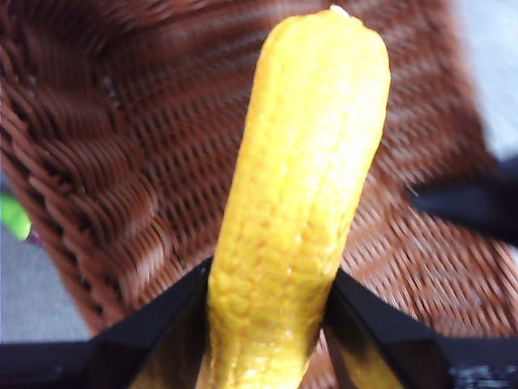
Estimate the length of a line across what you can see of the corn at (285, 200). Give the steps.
Real size: about 3.7 cm
Edge pixels: (231, 188), (353, 216)
Size in pixels = sqrt((353 - 231)^2 + (216 - 188)^2) = 125 px
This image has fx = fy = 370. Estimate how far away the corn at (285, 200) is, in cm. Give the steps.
Depth = focal length * real size / size in pixels = 370 * 3.7 / 125 = 11.0 cm
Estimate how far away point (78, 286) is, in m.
0.17
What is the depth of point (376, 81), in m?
0.10
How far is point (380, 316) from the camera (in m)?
0.09
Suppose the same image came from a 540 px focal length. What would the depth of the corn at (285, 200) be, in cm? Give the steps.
Depth = focal length * real size / size in pixels = 540 * 3.7 / 125 = 16.0 cm
